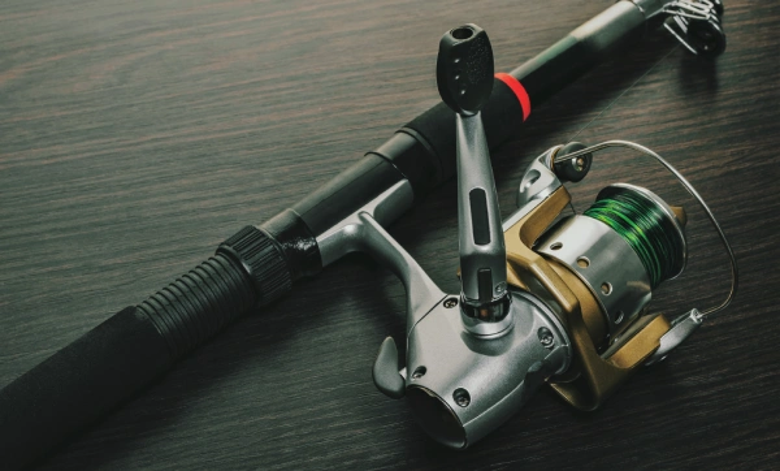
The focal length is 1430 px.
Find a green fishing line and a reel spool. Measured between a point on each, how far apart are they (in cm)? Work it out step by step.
Green fishing line: at (642, 230), depth ≈ 41.9 cm
Reel spool: at (619, 251), depth ≈ 41.4 cm
Offset across the image ≈ 1.0 cm
Depth offset = 41.9 − 41.4 = 0.5 cm
Total distance = √(offset across the image² + depth offset²) = √(1.0² + 0.5²) = 1.1 cm
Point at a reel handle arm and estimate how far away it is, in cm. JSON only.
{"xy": [473, 161], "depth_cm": 37.6}
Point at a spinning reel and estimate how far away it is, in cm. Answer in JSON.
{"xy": [524, 279], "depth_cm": 40.7}
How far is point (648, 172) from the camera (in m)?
0.497
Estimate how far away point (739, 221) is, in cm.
47.4
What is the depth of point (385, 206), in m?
0.472
